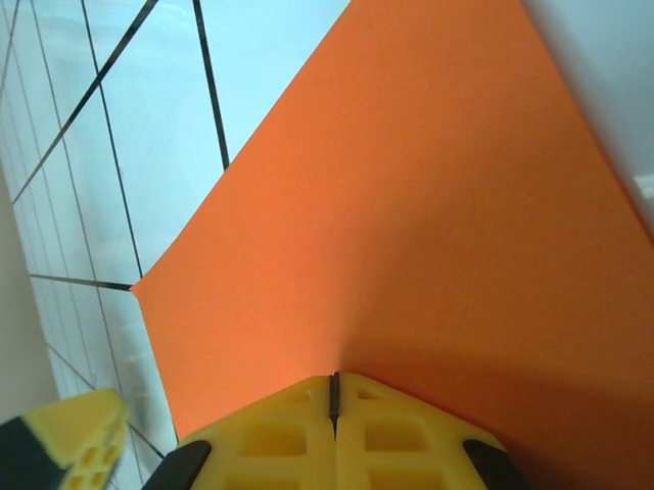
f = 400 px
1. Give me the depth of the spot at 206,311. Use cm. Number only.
14.4
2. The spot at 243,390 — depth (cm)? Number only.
13.5
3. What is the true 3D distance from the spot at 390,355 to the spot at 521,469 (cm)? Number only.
2.9
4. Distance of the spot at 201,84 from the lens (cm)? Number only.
11.7
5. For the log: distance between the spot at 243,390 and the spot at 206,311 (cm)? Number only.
3.0
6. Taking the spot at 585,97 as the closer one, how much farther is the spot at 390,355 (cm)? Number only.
3.3
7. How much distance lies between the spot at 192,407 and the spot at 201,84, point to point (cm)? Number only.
13.3
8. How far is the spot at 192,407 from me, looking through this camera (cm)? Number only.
17.6
